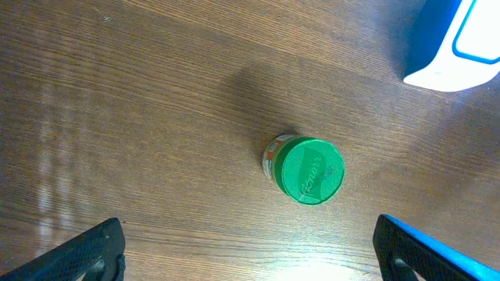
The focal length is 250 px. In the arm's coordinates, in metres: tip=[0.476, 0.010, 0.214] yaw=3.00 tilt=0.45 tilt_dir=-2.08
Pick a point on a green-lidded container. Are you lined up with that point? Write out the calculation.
Green-lidded container: at (302, 161)
Going straight down, the gripper lands at: (219, 161)
Offset right in the image ≈ 0.074 m
Offset up in the image ≈ 0.010 m
Image right, in the arm's axes = (cos(yaw), sin(yaw)) = (cos(3.00), sin(3.00)) = (-0.990, 0.141)
Image up, in the arm's axes = (-sin(yaw), cos(yaw)) = (-0.141, -0.990)
Move = offset right × image right + offset up × image up = 0.074 × (-0.990, 0.141) + 0.010 × (-0.141, -0.990) = (-0.075, 0.001) m
Goal = tip + move = (0.476, 0.010) + (-0.075, 0.001) = (0.401, 0.011) m
Length of the move = √((-0.075)² + 0.001²) = 0.075 m
Lined up (within 0.02 m)? 0.075 ≥ 0.02, so no
